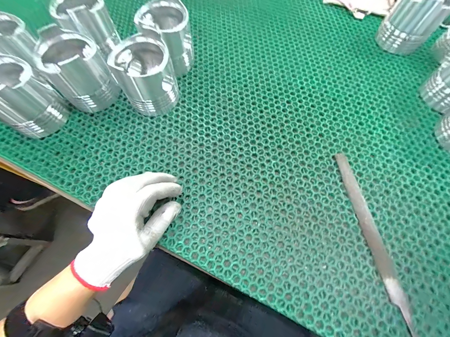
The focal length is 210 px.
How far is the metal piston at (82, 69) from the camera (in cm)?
34.1
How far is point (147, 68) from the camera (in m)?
0.295
